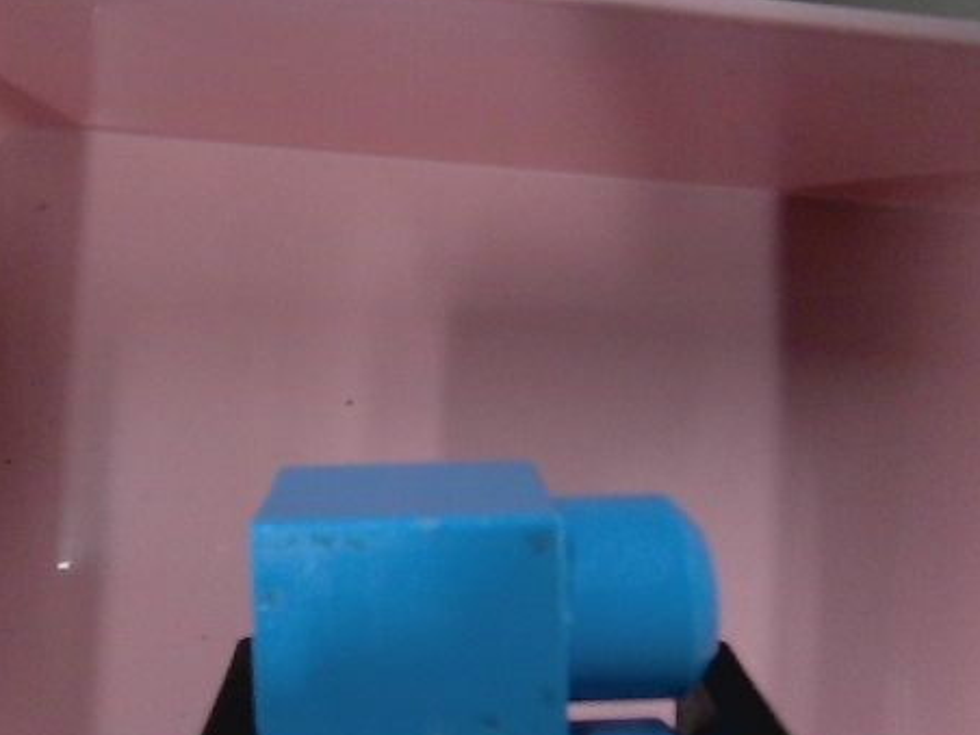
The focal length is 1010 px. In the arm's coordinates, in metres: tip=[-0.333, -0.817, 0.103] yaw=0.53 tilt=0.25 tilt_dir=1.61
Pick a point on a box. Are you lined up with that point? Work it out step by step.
Box: pixel (109, 228)
Where the gripper would land: (493, 681)
Gap right in the picture ≈ -0.080 m
Gap up in the picture ≈ 0.092 m
Picture right, in the arm's axes = (cos(yaw), sin(yaw)) = (cos(0.53), sin(0.53)) = (0.863, 0.506)
Picture up, in the arm's axes = (-sin(yaw), cos(yaw)) = (-0.506, 0.863)
Move = gap right · picture right + gap up · picture up = -0.080 · (0.863, 0.506) + 0.092 · (-0.506, 0.863) = (-0.116, 0.039) m
New position = tip + move = (-0.333, -0.817) + (-0.116, 0.039) = (-0.449, -0.778) m
Length of the move = √((-0.116)² + 0.039²) = 0.122 m
Lined up (within 0.02 m)? 0.122 ≥ 0.02, so no
